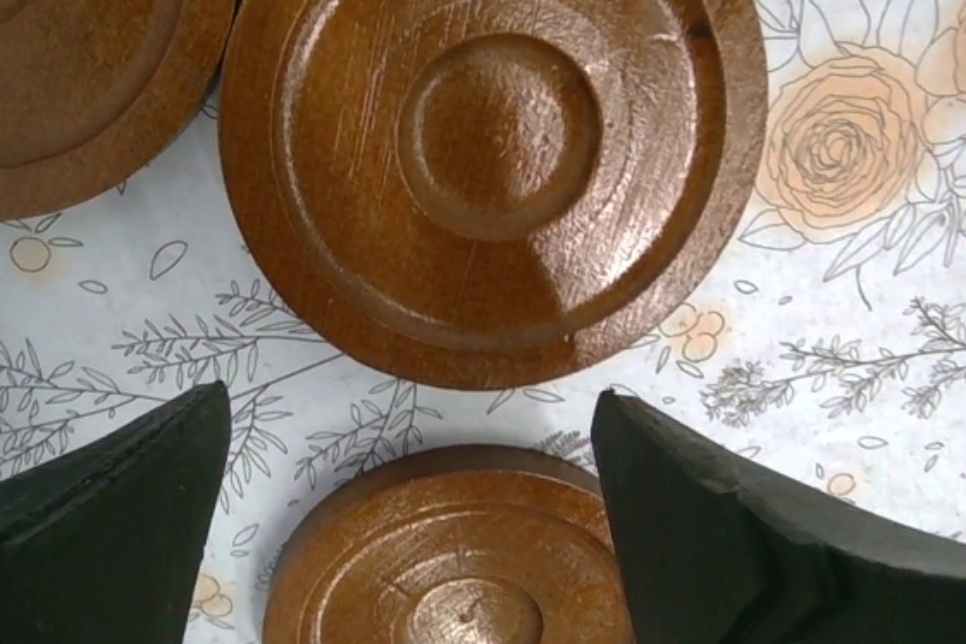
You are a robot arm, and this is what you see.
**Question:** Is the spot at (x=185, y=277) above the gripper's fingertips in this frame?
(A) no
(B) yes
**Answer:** B

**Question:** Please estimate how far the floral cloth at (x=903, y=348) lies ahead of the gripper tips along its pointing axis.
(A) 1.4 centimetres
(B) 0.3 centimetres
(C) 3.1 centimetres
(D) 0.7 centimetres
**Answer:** C

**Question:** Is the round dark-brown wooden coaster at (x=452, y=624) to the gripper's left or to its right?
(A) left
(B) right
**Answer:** B

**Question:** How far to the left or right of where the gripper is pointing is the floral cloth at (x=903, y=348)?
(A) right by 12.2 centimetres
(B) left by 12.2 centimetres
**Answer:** A

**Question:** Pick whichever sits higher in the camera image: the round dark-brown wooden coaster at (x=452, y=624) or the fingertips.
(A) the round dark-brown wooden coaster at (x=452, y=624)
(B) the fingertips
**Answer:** B

